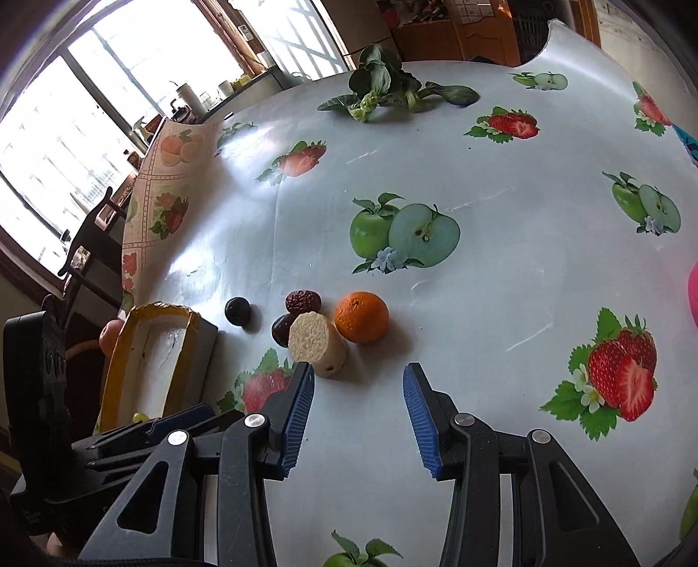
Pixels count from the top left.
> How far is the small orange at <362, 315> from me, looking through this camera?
About 16.8 cm.
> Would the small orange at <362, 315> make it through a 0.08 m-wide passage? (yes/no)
Yes.
